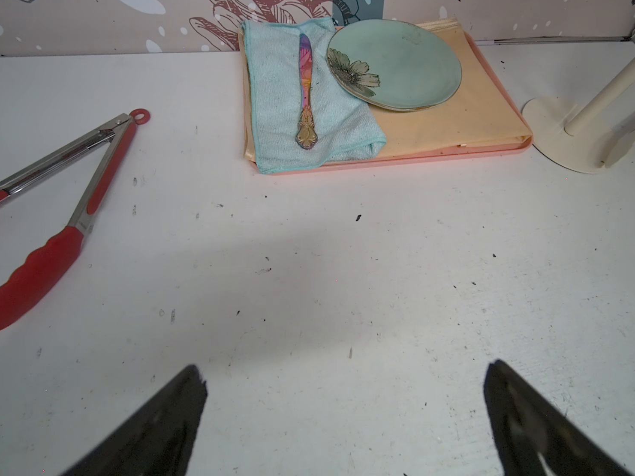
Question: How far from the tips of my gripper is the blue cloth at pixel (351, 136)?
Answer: It measures 26.4 centimetres.

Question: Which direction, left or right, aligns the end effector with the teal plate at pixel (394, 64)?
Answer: right

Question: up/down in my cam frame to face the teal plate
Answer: Up, in the image.

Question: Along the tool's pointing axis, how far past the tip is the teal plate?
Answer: Estimated 42.7 centimetres.

